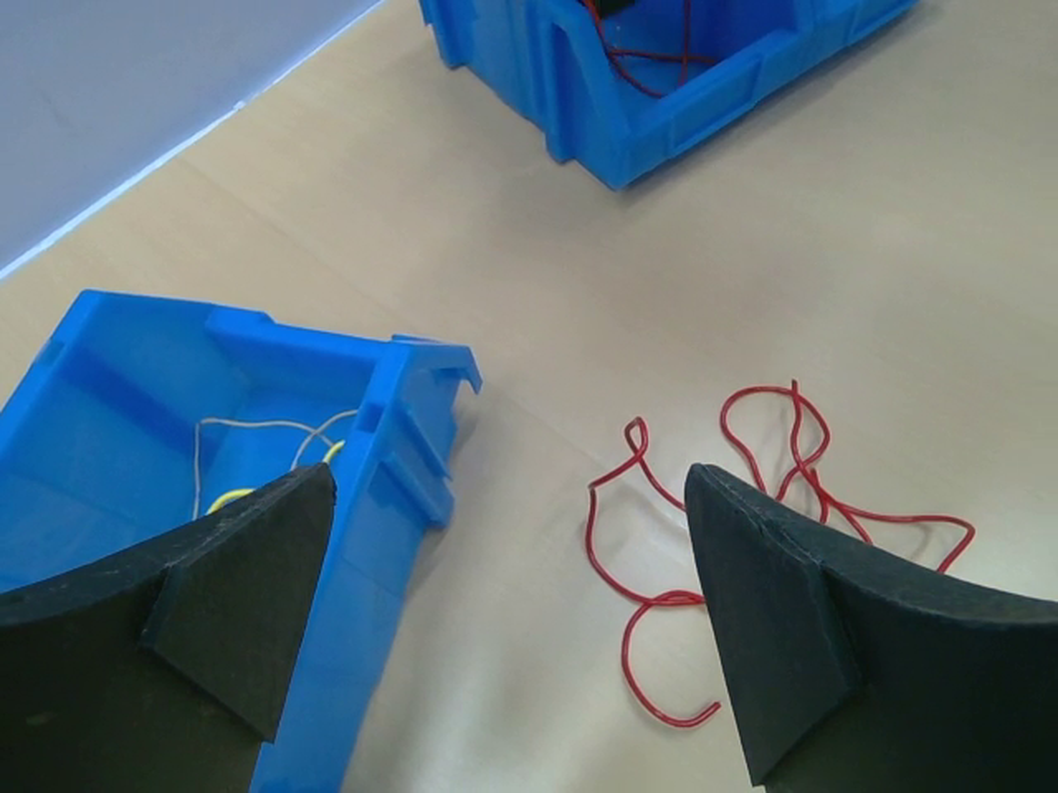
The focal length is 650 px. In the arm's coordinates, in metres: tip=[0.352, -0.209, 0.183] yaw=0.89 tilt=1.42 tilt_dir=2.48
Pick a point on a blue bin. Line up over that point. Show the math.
Blue bin: pixel (101, 420)
Spot straight below the gripper: (569, 624)
Error right in the image ≈ -0.195 m
Error up in the image ≈ 0.075 m
Image right, in the arm's axes = (cos(yaw), sin(yaw)) = (cos(0.89), sin(0.89)) = (0.629, 0.777)
Image up, in the arm's axes = (-sin(yaw), cos(yaw)) = (-0.777, 0.629)
Move = error right · image right + error up · image up = -0.195 · (0.629, 0.777) + 0.075 · (-0.777, 0.629) = (-0.181, -0.104) m
New position = tip + move = (0.352, -0.209) + (-0.181, -0.104) = (0.171, -0.313) m
Distance to move = √((-0.181)² + (-0.104)²) = 0.209 m
Lined up before moving (within 0.02 m)? 0.209 ≥ 0.02, so no
